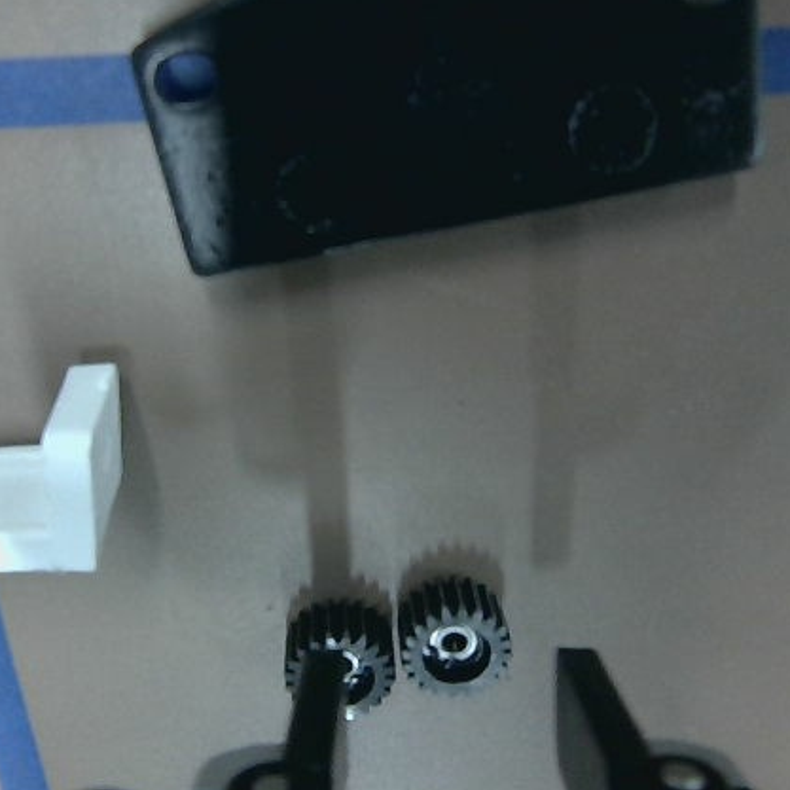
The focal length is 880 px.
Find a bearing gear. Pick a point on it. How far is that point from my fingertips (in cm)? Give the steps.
Where the fingertips would meet: pixel (450, 701), depth ≈ 16.0 cm
Bearing gear: pixel (455, 639), depth ≈ 17.7 cm
Forward = object depth - fingertip depth = 17.7 - 16.0 = 1.7 cm
Right of the fingertips ≈ 0.2 cm
Down from the fingertips ≈ -0.7 cm
Straight-line distance = √(forward² + right² + down²) = √(1.7² + 0.2² + (-0.7)²) = 1.8 cm
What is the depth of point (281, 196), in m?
0.132
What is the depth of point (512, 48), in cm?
12.6
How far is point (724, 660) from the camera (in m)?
0.188
